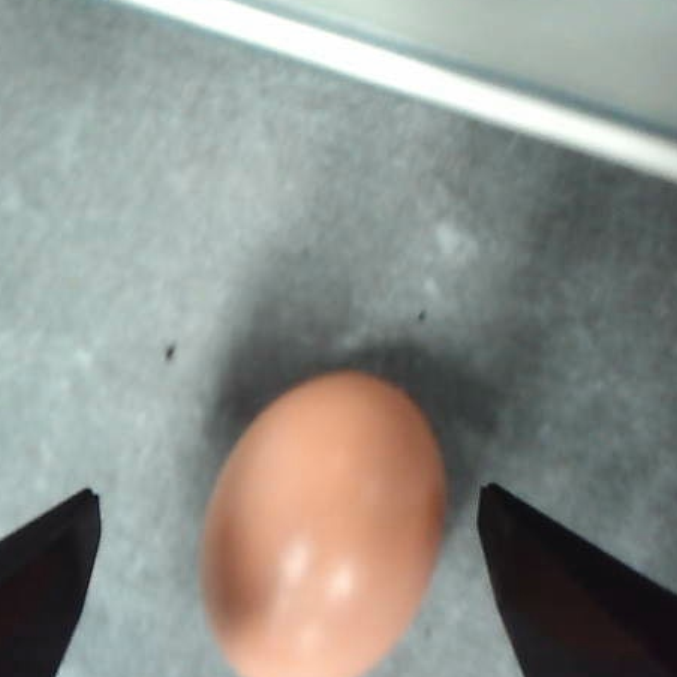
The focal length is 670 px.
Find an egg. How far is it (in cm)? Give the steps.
Location: (325, 533)
Endpoints: (210, 496), (431, 574)
Size in the image = √((431 - 210)² + (574 - 496)²) = 234 px
Real size ≈ 4.2 cm
Depth = focal length · real size / size in the image = 670 · 4.2 / 234 = 12.0 cm
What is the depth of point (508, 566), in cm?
10.8
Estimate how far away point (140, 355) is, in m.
0.15
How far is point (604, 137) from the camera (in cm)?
11.4
